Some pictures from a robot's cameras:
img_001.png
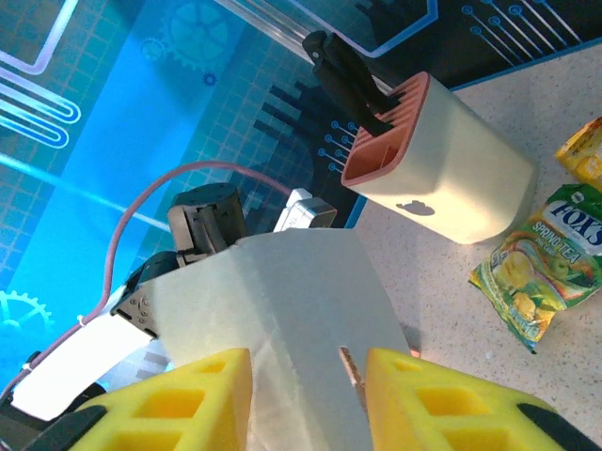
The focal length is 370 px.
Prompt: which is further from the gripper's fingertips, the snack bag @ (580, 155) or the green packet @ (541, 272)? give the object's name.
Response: the snack bag

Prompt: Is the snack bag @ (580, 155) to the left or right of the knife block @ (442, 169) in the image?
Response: right

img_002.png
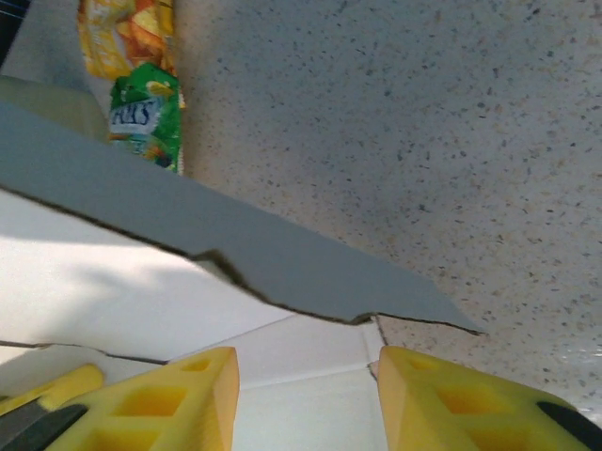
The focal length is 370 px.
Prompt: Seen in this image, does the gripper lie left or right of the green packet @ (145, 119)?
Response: right

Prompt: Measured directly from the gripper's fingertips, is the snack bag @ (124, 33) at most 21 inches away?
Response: yes

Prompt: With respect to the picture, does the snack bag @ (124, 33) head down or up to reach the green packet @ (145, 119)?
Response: down

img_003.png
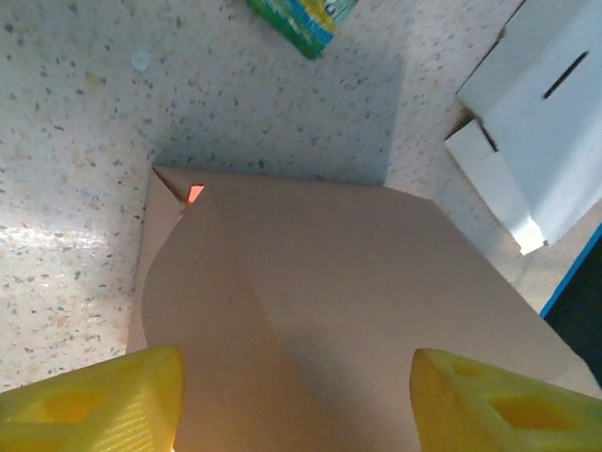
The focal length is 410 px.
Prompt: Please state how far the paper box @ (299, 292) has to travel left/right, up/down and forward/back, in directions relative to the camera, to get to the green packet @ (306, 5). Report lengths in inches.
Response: right 0.1 inches; up 4.0 inches; forward 0.7 inches

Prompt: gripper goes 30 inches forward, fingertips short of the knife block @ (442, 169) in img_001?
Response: no

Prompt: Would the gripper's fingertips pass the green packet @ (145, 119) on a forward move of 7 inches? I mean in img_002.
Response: no

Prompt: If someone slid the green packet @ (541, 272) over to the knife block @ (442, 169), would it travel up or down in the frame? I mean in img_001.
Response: up

